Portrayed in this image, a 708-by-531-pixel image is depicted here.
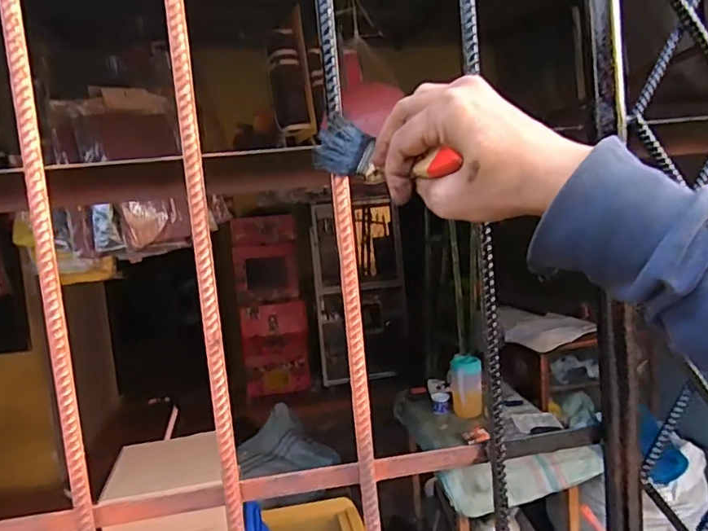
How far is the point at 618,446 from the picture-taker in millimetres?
489

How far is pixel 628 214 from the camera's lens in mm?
260

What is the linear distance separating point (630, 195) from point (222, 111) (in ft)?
7.83

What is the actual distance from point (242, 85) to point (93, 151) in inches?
63.75

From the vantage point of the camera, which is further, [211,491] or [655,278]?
[211,491]

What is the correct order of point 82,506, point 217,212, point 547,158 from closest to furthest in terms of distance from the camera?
point 547,158 < point 82,506 < point 217,212

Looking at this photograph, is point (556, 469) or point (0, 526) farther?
point (556, 469)

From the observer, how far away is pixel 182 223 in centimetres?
101.2

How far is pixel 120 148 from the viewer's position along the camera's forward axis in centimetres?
97.5

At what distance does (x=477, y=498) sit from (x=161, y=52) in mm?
1684

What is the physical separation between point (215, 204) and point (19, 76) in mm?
698

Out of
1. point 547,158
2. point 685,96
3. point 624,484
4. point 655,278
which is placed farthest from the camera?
point 685,96

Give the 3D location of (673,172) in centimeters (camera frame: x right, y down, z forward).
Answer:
(28.2, -8.3, 47.5)

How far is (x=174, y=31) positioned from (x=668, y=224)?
1.217 ft

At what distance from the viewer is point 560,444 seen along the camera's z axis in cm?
52.5

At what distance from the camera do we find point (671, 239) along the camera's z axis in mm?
251

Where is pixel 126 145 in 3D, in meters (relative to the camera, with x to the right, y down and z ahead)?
(-0.416, -0.220, 0.980)

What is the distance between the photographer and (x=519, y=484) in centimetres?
184.7

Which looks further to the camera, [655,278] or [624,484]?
[624,484]

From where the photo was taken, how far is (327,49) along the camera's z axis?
1.430 ft

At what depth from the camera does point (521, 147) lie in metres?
0.29

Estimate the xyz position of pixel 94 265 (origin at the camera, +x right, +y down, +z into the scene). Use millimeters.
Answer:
(-656, -1, 1354)

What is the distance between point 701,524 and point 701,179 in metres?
2.14
